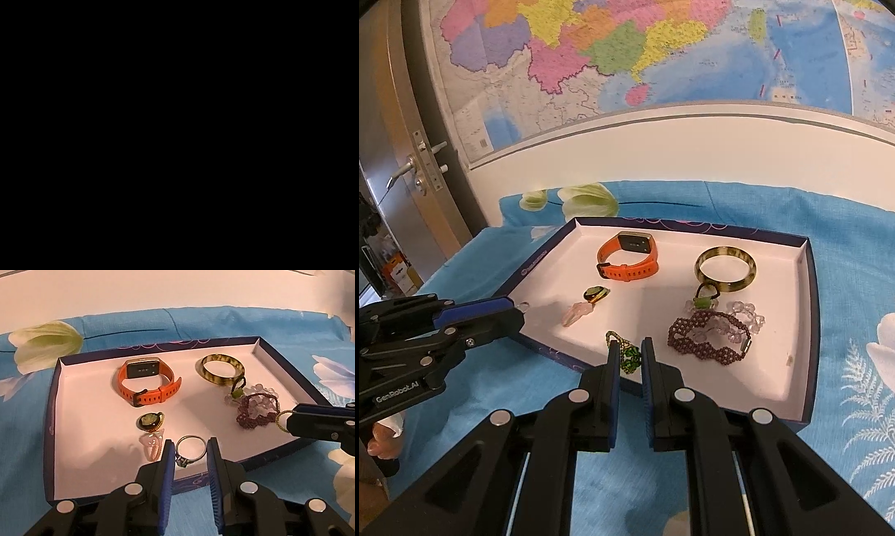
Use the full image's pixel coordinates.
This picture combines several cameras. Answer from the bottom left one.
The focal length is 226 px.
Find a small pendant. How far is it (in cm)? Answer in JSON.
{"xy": [151, 421], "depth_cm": 21.4}
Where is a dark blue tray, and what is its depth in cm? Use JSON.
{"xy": [51, 416], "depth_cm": 18.3}
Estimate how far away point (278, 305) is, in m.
0.436
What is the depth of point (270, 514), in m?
0.063
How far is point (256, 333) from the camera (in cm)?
42.1
